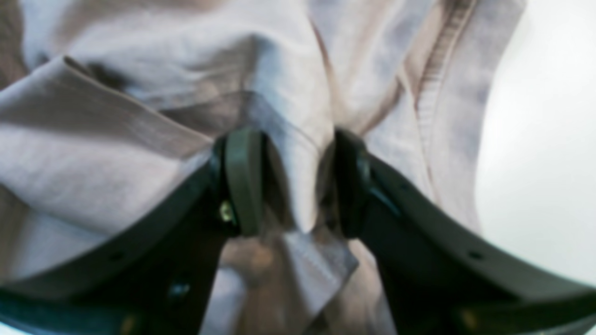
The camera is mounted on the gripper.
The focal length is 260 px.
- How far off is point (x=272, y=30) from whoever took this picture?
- 3.9 in.
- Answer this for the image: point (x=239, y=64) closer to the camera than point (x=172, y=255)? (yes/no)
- No.
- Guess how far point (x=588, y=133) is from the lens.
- 4.4 in.
